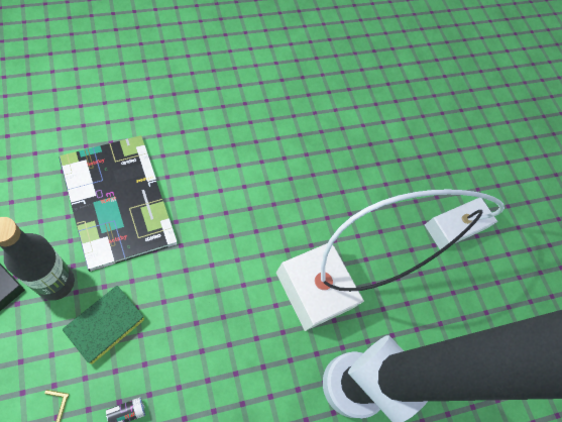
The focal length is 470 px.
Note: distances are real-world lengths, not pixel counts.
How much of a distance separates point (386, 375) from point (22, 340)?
522 millimetres

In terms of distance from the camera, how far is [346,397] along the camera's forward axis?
69.4 cm

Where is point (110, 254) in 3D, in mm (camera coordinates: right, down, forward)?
(-274, 70, 731)

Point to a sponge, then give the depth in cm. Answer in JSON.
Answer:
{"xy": [103, 324], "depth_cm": 67.8}

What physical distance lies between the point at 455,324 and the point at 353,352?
7.87 inches

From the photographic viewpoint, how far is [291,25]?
1012 millimetres

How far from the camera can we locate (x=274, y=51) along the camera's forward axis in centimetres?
97.5

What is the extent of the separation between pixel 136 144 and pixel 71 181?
5.09 inches

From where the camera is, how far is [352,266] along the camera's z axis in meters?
0.816

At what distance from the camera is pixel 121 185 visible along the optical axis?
0.782 m

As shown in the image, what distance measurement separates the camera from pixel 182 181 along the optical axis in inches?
32.32

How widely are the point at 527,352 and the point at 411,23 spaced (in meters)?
0.919

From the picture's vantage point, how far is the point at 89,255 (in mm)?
724

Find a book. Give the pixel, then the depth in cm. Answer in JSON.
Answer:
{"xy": [116, 203], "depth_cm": 76.7}

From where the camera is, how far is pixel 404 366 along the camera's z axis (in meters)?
0.498

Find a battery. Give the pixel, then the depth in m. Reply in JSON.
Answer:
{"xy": [125, 412], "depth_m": 0.637}

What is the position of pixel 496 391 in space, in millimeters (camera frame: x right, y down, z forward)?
(161, 135, 366)
